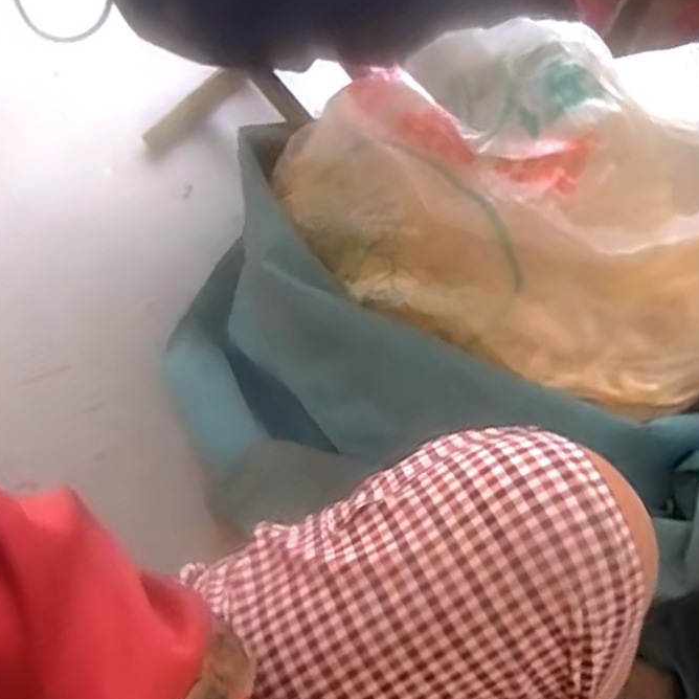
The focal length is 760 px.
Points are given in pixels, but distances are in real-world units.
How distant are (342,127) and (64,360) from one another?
0.48 meters

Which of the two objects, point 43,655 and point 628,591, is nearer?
point 43,655

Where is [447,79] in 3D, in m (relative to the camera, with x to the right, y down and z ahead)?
(0.082, -0.226, 0.610)

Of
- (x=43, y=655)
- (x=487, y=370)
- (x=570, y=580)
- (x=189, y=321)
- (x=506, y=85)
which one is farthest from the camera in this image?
(x=189, y=321)

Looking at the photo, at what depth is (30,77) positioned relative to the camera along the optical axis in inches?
48.05

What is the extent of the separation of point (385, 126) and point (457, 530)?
400mm

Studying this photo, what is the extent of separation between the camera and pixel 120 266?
1008 millimetres

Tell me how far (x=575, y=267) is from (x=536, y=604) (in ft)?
1.12

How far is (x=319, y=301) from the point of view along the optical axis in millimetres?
655

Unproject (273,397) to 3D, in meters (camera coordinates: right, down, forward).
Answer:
(-0.081, 0.050, 0.837)

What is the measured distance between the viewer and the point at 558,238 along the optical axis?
0.57 m

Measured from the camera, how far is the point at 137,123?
1.15 metres

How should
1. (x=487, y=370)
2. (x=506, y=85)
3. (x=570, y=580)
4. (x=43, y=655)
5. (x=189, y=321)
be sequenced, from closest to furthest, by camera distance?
1. (x=43, y=655)
2. (x=570, y=580)
3. (x=506, y=85)
4. (x=487, y=370)
5. (x=189, y=321)

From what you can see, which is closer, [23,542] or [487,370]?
[23,542]

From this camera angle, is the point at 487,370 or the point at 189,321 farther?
the point at 189,321

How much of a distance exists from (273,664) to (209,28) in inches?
25.06

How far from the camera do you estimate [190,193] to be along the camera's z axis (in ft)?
3.47

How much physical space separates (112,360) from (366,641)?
673 millimetres

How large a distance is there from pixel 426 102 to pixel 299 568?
1.266 feet

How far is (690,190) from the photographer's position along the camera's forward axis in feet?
2.10

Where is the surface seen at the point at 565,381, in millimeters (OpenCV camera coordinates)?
(187, 27, 652)

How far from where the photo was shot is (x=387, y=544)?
33.8 centimetres

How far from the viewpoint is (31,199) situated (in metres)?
1.08
